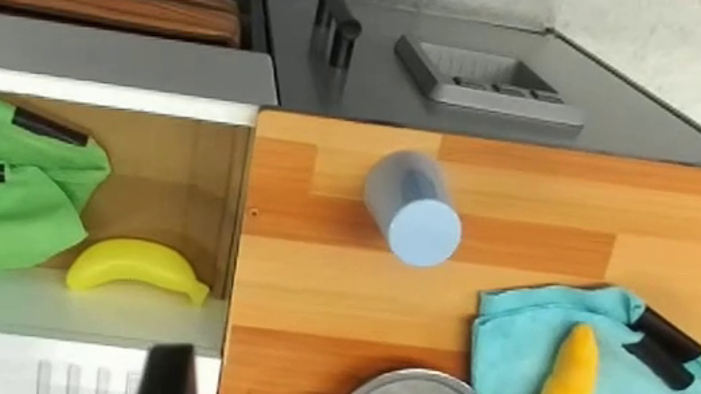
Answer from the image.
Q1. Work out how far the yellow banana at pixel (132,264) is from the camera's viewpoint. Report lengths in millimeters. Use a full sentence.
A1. The estimated depth of the yellow banana at pixel (132,264) from the camera is 658 mm.

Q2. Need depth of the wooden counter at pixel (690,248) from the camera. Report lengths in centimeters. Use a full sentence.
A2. The wooden counter at pixel (690,248) lies at roughly 60.3 cm from the camera.

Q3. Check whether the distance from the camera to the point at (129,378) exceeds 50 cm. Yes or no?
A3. yes

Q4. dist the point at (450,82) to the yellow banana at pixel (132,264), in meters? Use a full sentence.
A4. In the real scene, the point at (450,82) and the yellow banana at pixel (132,264) are separated by 0.252 m, point to point.

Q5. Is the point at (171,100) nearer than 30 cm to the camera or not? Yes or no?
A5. no

